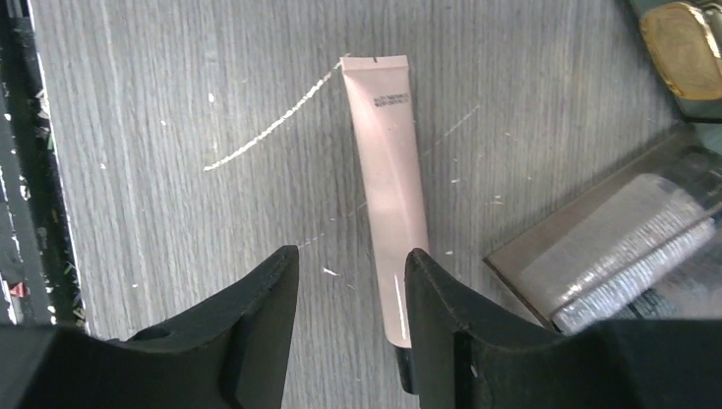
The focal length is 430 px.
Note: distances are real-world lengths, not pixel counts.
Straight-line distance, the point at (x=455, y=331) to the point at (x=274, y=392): 2 inches.
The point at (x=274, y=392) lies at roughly 4 inches from the camera.
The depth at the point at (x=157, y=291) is 8 inches.
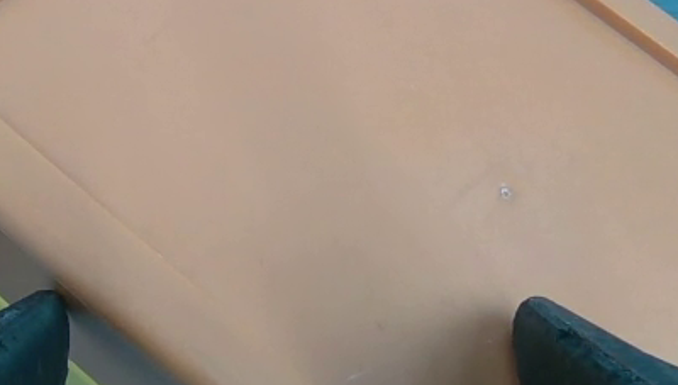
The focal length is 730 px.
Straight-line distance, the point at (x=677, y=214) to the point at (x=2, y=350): 6 inches.
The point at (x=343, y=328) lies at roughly 6 inches from the camera.
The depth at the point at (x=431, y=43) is 7 inches.
